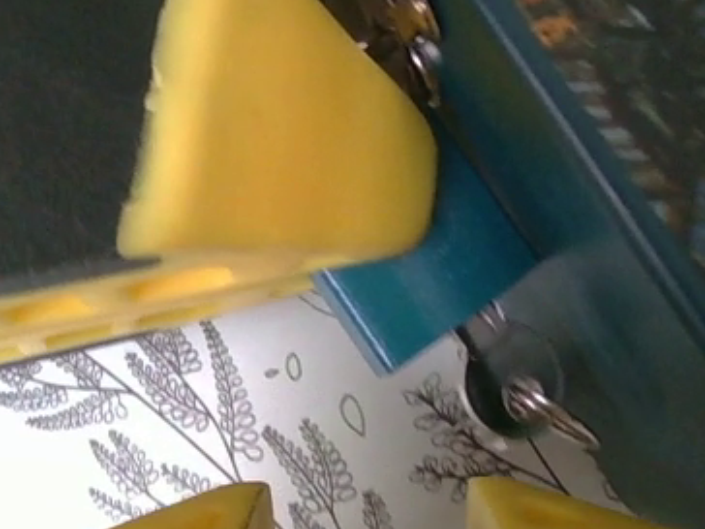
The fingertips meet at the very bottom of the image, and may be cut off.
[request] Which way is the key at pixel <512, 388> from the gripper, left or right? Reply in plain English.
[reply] Relative to my fingers, the key at pixel <512, 388> is on my right.
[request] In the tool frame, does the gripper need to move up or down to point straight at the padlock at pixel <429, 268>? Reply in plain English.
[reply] In the end effector's frame, pointing straight at the padlock at pixel <429, 268> requires the gripper to move up.
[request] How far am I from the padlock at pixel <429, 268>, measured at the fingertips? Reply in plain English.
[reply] The gap from the gripper tips to the padlock at pixel <429, 268> is around 3.2 cm.
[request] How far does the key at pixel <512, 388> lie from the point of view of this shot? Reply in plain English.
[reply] In this image, the depth of the key at pixel <512, 388> is roughly 12.7 cm.
